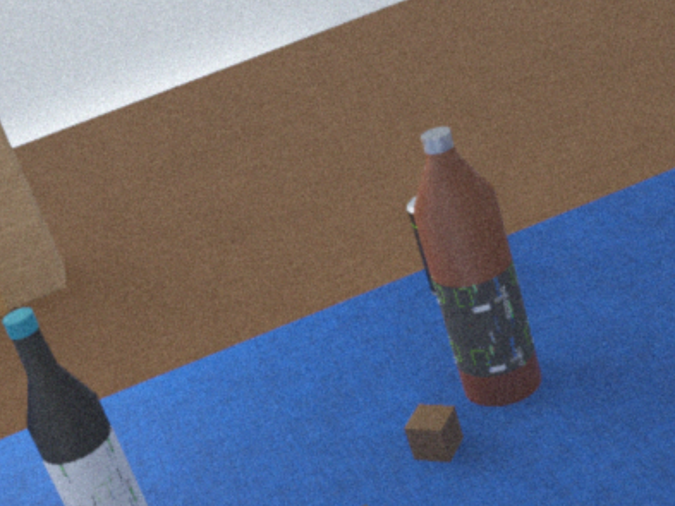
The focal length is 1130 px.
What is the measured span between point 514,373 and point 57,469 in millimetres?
489

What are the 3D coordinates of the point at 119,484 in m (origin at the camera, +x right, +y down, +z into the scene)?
(-0.220, 0.235, 1.136)

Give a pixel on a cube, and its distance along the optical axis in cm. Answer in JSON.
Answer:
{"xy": [433, 433], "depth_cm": 117.1}

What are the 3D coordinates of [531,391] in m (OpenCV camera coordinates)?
(0.212, 0.152, 1.248)

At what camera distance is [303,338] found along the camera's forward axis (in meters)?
1.50

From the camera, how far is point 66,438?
1091 millimetres

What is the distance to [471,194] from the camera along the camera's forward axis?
45.15 inches

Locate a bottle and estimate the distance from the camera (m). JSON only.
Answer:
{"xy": [83, 457], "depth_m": 1.104}

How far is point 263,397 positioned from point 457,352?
11.09 inches

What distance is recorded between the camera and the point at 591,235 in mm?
1522

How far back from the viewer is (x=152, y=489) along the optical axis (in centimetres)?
128.9

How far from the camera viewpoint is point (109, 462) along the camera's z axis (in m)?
1.12

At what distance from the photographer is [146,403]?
146.2cm

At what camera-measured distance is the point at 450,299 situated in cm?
119.7
